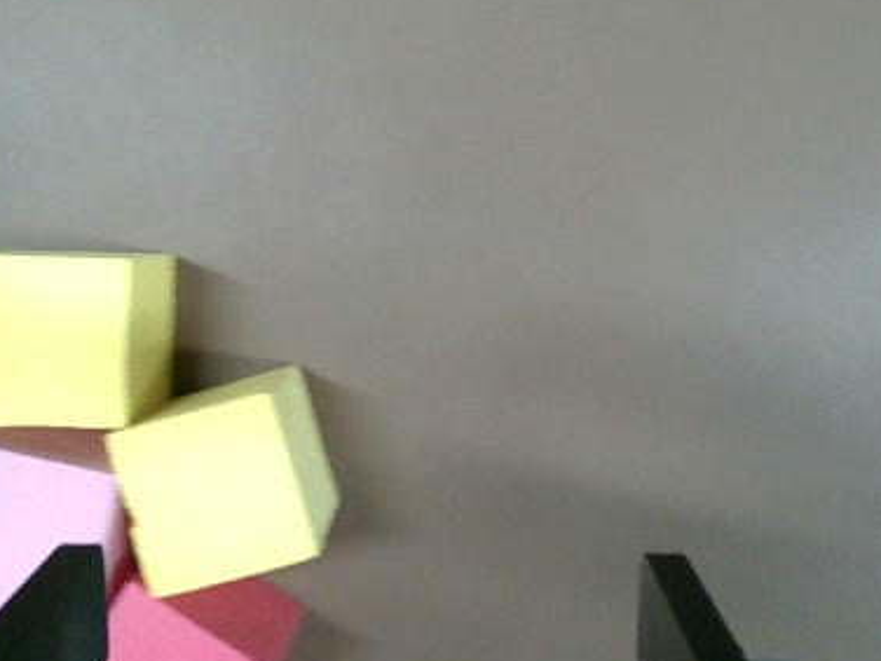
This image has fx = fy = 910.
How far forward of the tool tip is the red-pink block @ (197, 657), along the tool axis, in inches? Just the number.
5.6
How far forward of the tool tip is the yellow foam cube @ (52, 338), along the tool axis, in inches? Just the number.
5.8
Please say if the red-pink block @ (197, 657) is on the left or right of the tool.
left
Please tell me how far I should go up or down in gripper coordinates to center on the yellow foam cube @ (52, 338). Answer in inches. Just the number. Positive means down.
-0.8
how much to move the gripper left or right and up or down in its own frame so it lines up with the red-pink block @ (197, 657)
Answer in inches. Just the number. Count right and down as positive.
-2.8, 3.5
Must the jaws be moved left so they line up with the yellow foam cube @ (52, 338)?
yes
